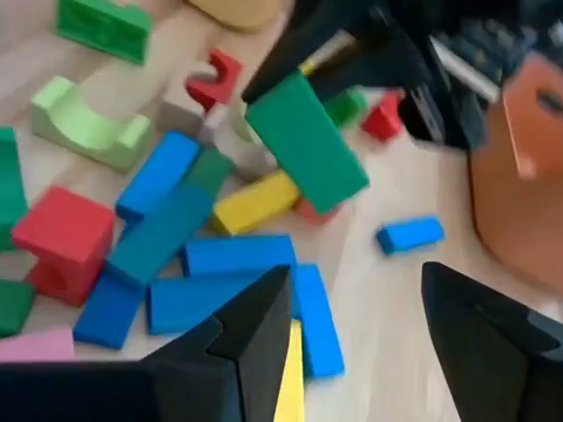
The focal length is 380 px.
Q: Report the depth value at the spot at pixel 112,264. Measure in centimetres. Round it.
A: ~21 centimetres
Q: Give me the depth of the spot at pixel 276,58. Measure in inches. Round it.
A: ~7 inches
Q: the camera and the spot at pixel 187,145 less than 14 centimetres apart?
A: Nope
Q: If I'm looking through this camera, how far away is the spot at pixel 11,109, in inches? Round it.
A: ~10 inches
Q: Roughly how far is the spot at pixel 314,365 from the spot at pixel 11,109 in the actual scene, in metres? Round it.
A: ~0.25 metres
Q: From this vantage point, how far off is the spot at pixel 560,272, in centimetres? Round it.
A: ~37 centimetres
